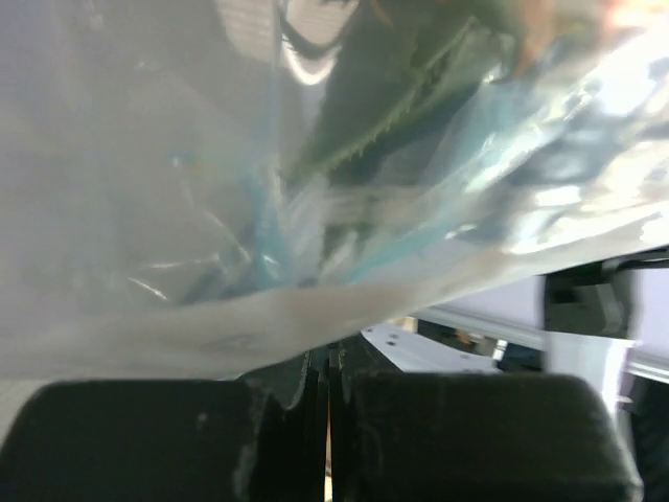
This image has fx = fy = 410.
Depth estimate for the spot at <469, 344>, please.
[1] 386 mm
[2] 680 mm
2
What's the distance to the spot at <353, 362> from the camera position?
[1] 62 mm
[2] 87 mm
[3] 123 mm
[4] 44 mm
2
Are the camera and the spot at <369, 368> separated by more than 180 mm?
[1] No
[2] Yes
1
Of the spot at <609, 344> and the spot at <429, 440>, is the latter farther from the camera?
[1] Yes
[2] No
2
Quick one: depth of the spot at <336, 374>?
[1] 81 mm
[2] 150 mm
1
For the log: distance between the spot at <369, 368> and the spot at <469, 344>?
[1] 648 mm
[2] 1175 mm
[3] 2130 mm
1
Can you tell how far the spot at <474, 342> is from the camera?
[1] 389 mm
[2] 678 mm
2
